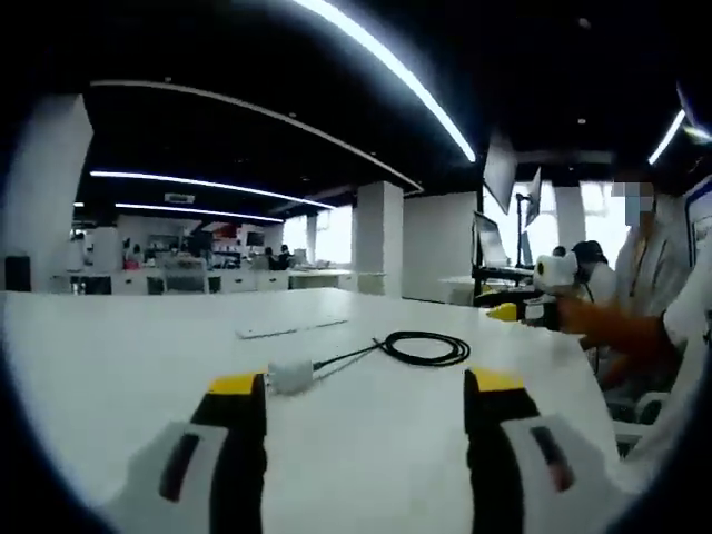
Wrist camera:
Please give distance of the spot at x=428, y=373 from the white charger adapter located at x=290, y=376. Give it in centimetres. Leave out the unit.
Answer: 19
How long would a straight line from the spot at x=510, y=340 to the spot at x=456, y=210 be (centimetres)? Leave out the unit.
Answer: 512
how far away is the white charger adapter located at x=290, y=376 from the camera in this shot
Give it in centimetres. Leave out the unit.
Answer: 25
Say which is more distant from the camera: the spot at x=186, y=210 or the spot at x=428, y=373.
Answer: spot at x=186, y=210
Distance between the spot at x=358, y=263 and the spot at x=492, y=230 please
Give it in centimetres. Leave out the unit.
Answer: 422
The spot at x=358, y=263 is how far from the camera (centimetres)? Leave out the unit.
Answer: 518
How far is the spot at x=186, y=210 from the spot at x=228, y=240 (centimetres)? Leave out the unit.
Answer: 152
